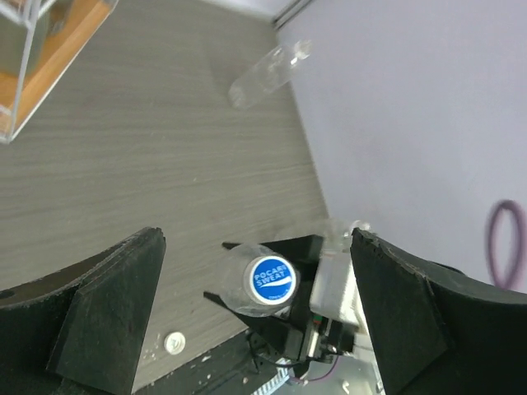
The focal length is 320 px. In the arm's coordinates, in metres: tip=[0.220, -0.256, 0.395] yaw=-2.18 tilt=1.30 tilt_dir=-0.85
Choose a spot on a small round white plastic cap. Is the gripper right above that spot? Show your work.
Small round white plastic cap: at (174, 341)
Where the gripper would land: (64, 285)
Offset right in the picture ≈ 0.164 m
Offset up in the picture ≈ -0.076 m
Picture right, in the arm's axes = (cos(yaw), sin(yaw)) = (cos(-2.18), sin(-2.18)) = (-0.572, -0.820)
Picture up, in the arm's axes = (-sin(yaw), cos(yaw)) = (0.820, -0.572)
Move = offset right × picture right + offset up × picture up = 0.164 × (-0.572, -0.820) + (-0.076) × (0.820, -0.572) = (-0.156, -0.091) m
Goal = tip + move = (0.220, -0.256) + (-0.156, -0.091) = (0.064, -0.347) m
Length of the move = √((-0.156)² + (-0.091)²) = 0.181 m
Lined up (within 0.02 m)? 0.181 ≥ 0.02, so no
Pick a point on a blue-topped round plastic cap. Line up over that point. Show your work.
Blue-topped round plastic cap: at (273, 276)
Where the gripper would land: (64, 285)
Offset right in the picture ≈ 0.043 m
Offset up in the picture ≈ -0.011 m, after correcting for the viewing angle (in raw pixels, the point is above the landing spot)
Picture right, in the arm's axes = (cos(yaw), sin(yaw)) = (cos(-2.18), sin(-2.18)) = (-0.572, -0.820)
Picture up, in the arm's axes = (-sin(yaw), cos(yaw)) = (0.820, -0.572)
Move = offset right × picture right + offset up × picture up = 0.043 × (-0.572, -0.820) + (-0.011) × (0.820, -0.572) = (-0.034, -0.029) m
Goal = tip + move = (0.220, -0.256) + (-0.034, -0.029) = (0.186, -0.285) m
Length of the move = √((-0.034)² + (-0.029)²) = 0.045 m
Already lined up (within 0.02 m)? 0.045 ≥ 0.02, so no
